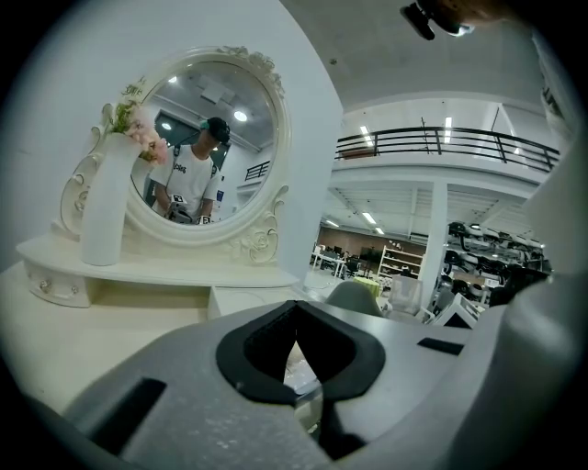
- closest to lens, the spot at (269, 274) or the spot at (295, 248): spot at (269, 274)
- distance camera to the spot at (180, 324) (centimeters): 22
- the spot at (394, 257) depth from viewpoint (centimeters): 491
